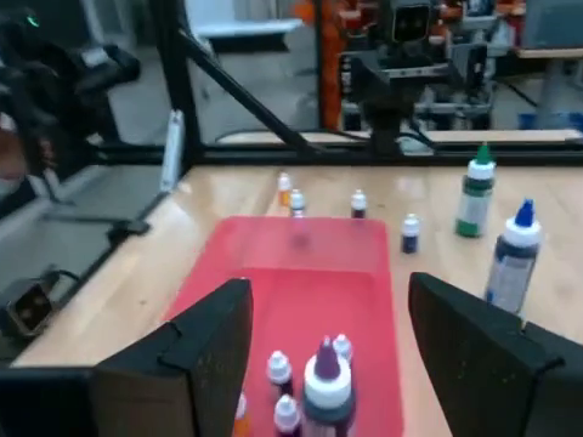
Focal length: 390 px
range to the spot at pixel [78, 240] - 555 mm
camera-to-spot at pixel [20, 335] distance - 384 mm
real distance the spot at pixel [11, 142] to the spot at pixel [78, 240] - 167 mm
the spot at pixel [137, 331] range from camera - 399 mm
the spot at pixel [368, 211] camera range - 569 mm
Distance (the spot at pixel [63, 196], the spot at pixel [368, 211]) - 519 mm
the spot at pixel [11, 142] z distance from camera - 436 mm
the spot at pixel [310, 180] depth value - 666 mm
